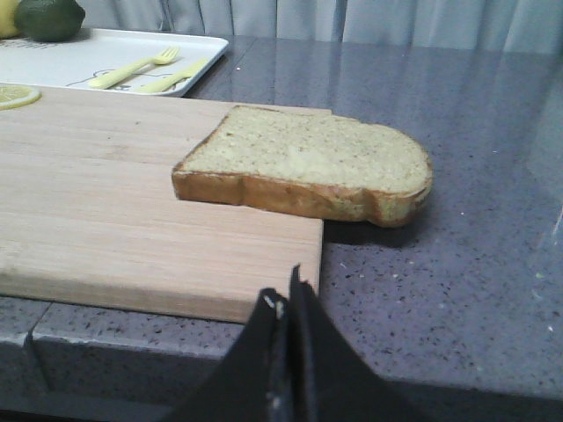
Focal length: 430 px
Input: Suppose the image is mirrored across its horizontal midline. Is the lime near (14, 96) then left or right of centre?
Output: left
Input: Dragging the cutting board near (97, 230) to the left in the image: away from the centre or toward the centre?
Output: away from the centre
